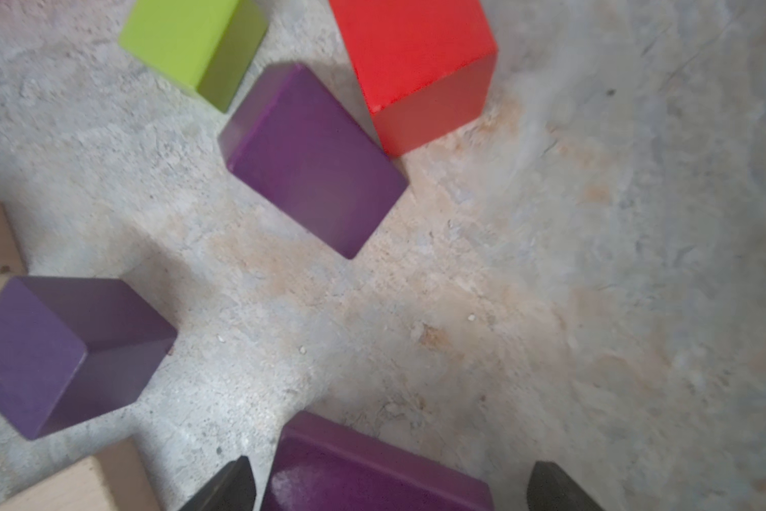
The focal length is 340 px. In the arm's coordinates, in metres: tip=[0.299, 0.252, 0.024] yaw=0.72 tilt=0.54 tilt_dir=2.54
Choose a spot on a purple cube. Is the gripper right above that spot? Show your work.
Purple cube: pixel (70, 344)
Where the gripper would land: (394, 472)
Error right in the image ≈ -0.079 m
Error up in the image ≈ 0.034 m
Image right, in the arm's axes = (cos(yaw), sin(yaw)) = (cos(0.72), sin(0.72)) = (0.752, 0.659)
Image up, in the arm's axes = (-sin(yaw), cos(yaw)) = (-0.659, 0.752)
Move = error right × image right + error up × image up = -0.079 × (0.752, 0.659) + 0.034 × (-0.659, 0.752) = (-0.082, -0.026) m
Target = tip + move = (0.299, 0.252) + (-0.082, -0.026) = (0.217, 0.226) m
Distance to move = √((-0.082)² + (-0.026)²) = 0.086 m
Lined up (within 0.02 m)? 0.086 ≥ 0.02, so no
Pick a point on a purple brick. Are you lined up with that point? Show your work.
Purple brick: pixel (298, 149)
Where the gripper would land: (394, 472)
Error right in the image ≈ -0.021 m
Error up in the image ≈ 0.079 m
Image right, in the arm's axes = (cos(yaw), sin(yaw)) = (cos(0.72), sin(0.72)) = (0.752, 0.659)
Image up, in the arm's axes = (-sin(yaw), cos(yaw)) = (-0.659, 0.752)
Move = error right × image right + error up × image up = -0.021 × (0.752, 0.659) + 0.079 × (-0.659, 0.752) = (-0.068, 0.046) m
Target = tip + move = (0.299, 0.252) + (-0.068, 0.046) = (0.231, 0.298) m
Distance to move = √((-0.068)² + 0.046²) = 0.082 m
Lined up (within 0.02 m)? 0.082 ≥ 0.02, so no
